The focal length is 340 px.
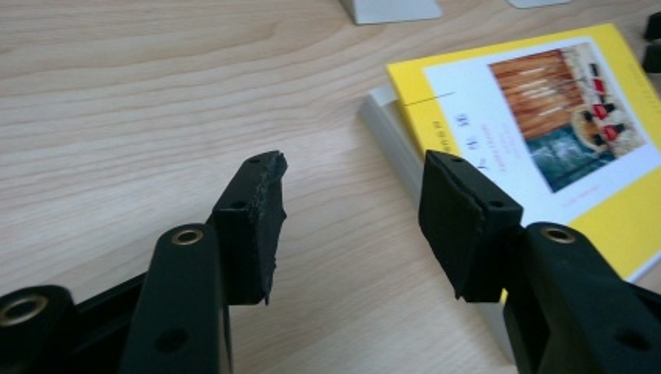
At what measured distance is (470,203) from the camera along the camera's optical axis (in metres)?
0.08

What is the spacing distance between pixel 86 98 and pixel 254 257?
5.31 inches

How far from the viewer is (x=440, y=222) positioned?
96mm

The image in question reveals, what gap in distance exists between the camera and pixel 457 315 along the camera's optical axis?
6.07 inches

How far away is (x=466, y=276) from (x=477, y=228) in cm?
1.3

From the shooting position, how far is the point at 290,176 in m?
0.16

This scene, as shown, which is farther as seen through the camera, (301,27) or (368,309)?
(301,27)

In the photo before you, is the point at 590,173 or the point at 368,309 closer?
the point at 368,309

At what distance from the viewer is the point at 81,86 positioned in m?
0.16

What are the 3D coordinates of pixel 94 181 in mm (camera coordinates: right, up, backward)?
(-98, 2, -139)

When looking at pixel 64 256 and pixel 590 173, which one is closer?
pixel 64 256

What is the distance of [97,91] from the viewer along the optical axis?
0.519 feet

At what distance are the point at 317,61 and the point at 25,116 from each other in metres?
0.14

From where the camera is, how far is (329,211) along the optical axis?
16.1 centimetres

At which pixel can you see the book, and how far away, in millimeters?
(538,133), 186 millimeters

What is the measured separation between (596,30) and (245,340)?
305 mm

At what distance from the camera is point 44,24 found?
0.17 metres

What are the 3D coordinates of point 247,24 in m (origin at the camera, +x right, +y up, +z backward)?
(-0.051, 0.099, -0.204)
